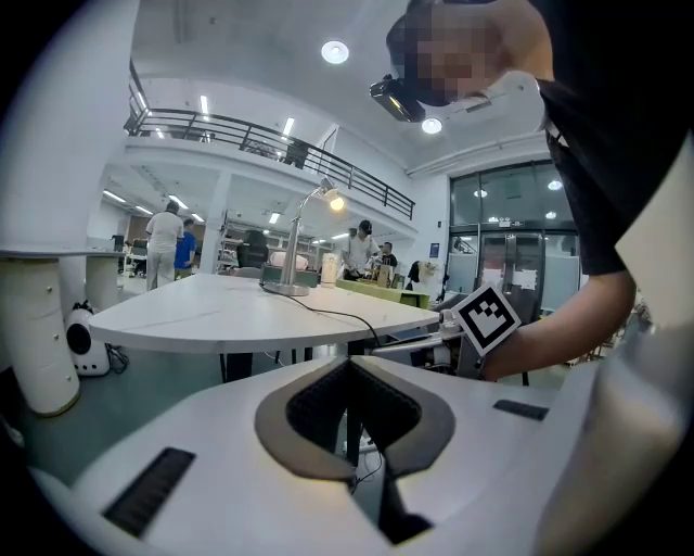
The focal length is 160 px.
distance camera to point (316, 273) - 0.74 m.
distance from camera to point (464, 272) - 3.97 m.
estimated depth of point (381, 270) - 1.93 m.
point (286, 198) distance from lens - 3.41 m.
